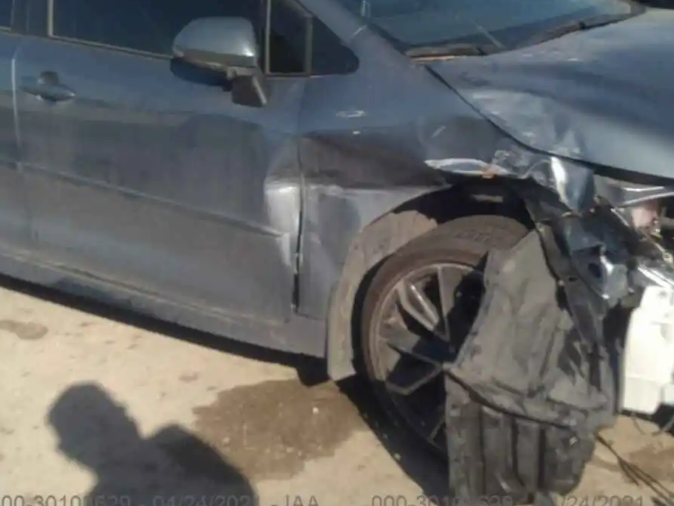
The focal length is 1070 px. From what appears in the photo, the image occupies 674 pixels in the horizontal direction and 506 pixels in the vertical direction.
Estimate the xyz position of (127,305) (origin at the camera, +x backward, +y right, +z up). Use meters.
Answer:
(-3.85, -0.75, -0.19)

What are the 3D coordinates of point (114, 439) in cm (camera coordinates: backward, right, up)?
(-367, -76, -63)

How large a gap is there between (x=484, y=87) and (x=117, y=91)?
133cm

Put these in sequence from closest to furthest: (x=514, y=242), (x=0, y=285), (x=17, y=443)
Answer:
(x=514, y=242) < (x=17, y=443) < (x=0, y=285)

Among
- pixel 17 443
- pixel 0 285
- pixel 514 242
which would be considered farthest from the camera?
pixel 0 285

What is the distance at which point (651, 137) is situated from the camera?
2.74 metres

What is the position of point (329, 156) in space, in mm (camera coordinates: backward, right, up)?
(-3182, -21, 287)

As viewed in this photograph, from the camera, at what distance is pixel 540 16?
367 centimetres

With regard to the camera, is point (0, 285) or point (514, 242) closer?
point (514, 242)

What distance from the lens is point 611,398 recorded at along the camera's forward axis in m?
2.80

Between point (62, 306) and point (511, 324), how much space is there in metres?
2.53

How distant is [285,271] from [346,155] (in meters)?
0.44

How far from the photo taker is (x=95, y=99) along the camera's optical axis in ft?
12.1

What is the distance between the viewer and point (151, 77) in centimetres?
355

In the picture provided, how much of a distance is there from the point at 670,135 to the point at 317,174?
1.04 m

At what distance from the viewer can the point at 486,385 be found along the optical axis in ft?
9.28

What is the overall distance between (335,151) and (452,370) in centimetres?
75

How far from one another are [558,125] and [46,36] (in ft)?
6.59

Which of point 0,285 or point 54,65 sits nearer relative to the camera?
point 54,65

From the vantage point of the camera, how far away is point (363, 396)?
151 inches

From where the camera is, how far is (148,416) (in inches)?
149

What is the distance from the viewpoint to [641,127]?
9.07 ft
